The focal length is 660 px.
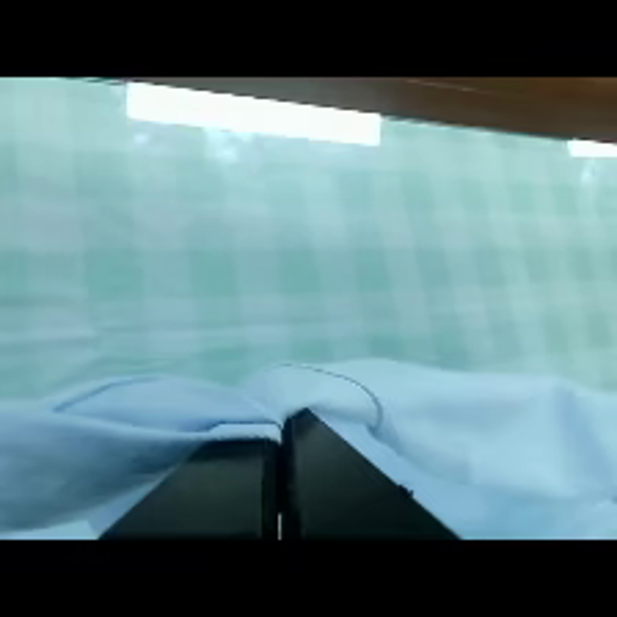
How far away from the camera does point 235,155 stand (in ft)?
1.759

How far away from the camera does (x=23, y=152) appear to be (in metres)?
0.447

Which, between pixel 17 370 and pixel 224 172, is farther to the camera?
pixel 224 172

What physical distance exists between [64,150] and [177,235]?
98 mm

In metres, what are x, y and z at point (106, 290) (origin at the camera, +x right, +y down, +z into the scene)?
(-0.124, -0.020, 0.452)

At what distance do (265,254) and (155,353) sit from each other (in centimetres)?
12.6

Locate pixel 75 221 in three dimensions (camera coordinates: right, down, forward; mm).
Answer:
(-145, -67, 453)

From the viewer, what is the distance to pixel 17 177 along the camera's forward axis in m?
0.441

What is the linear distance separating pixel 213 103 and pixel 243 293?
0.162 m

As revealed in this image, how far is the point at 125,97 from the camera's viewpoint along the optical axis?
1.639 ft

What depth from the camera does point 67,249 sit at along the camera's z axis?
17.52 inches

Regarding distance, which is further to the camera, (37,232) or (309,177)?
(309,177)

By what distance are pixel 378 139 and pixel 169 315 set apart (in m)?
0.286

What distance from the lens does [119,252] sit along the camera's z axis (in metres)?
0.464

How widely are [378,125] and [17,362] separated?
1.303ft

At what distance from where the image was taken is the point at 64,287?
0.438 metres

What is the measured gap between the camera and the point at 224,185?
0.523 m

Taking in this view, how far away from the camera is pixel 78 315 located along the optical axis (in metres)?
0.438

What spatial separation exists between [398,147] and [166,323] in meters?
0.302

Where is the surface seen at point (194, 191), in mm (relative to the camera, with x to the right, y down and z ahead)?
(-72, -98, 508)
